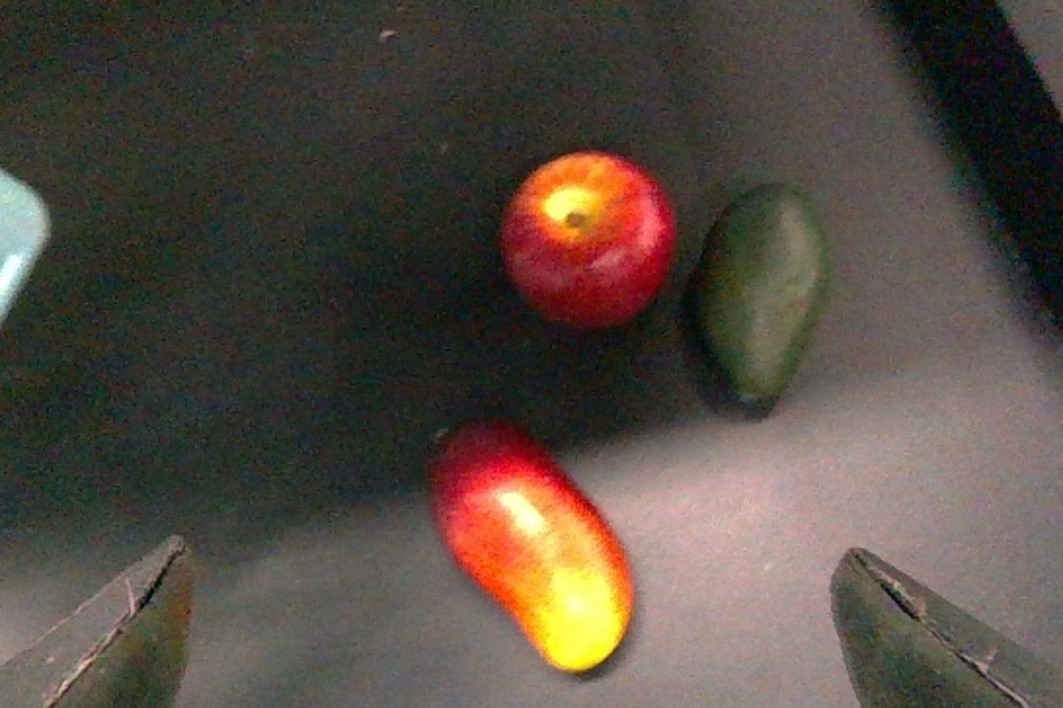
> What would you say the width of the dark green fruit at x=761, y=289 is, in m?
0.055 m.
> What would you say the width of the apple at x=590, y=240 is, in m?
0.079 m.
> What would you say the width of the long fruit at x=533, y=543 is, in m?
0.061 m.
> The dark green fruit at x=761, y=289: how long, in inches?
3.6 in.
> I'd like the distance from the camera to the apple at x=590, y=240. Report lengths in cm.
34.5 cm.
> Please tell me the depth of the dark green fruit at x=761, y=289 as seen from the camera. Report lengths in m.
0.337 m.
